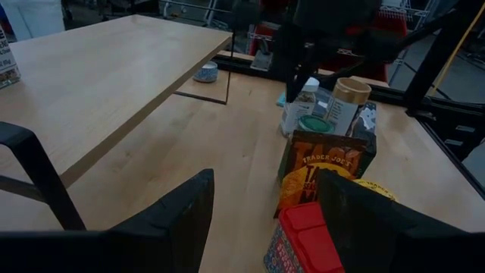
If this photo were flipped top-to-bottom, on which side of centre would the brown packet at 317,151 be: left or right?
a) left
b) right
b) right
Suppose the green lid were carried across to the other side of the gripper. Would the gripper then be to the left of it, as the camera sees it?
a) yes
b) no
b) no
